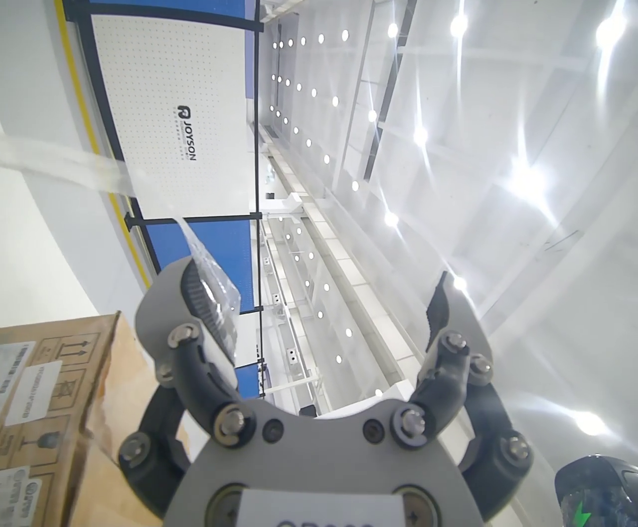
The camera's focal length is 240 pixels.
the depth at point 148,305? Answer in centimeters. 8.4 centimeters
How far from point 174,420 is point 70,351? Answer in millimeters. 203 millimeters
